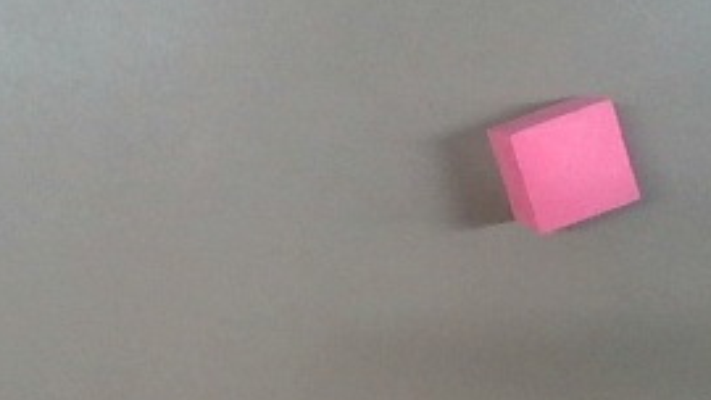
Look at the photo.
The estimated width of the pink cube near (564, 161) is 6.7 centimetres.
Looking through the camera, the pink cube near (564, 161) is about 56.1 centimetres away.
